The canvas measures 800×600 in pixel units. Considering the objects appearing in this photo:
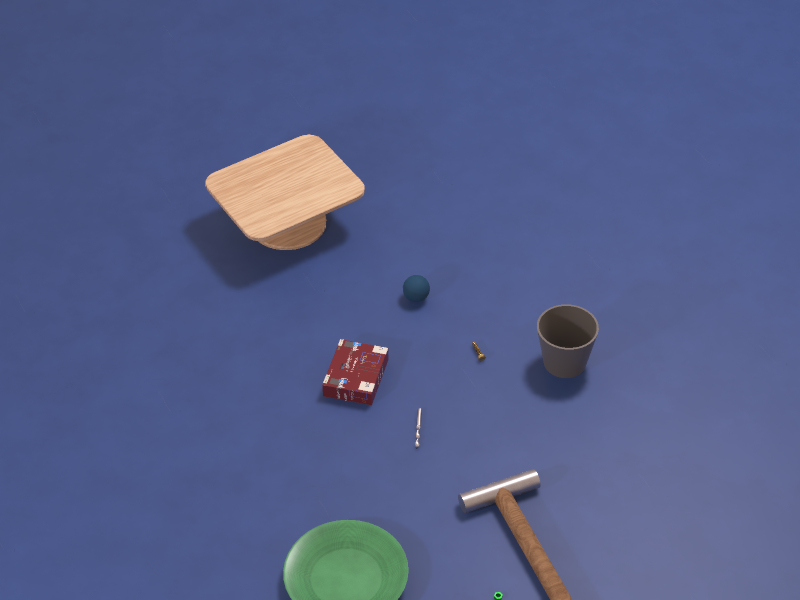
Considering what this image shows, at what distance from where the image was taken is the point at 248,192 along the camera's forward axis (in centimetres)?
259.5

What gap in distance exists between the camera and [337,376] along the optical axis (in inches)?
94.81

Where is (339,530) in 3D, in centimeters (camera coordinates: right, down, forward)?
(-8.0, 30.5, 223.3)

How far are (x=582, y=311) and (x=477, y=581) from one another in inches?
17.70

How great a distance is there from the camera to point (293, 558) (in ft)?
7.22

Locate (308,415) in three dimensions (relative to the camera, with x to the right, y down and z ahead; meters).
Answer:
(-0.130, 0.163, 2.392)

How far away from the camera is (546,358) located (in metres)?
2.42

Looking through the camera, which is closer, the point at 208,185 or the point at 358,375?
the point at 358,375

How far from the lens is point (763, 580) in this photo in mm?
2186

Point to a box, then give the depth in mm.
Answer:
(355, 372), 2413 mm

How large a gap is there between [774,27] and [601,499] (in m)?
1.11

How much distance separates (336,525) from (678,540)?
45.2 cm

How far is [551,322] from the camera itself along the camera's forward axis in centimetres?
243.9

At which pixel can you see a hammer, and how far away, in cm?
[518, 524], 222.4 cm

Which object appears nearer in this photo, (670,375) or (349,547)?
(349,547)

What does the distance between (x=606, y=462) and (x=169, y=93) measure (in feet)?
3.48

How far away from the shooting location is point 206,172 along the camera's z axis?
108.52 inches

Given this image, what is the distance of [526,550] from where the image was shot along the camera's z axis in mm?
2201

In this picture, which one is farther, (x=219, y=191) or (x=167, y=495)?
(x=219, y=191)
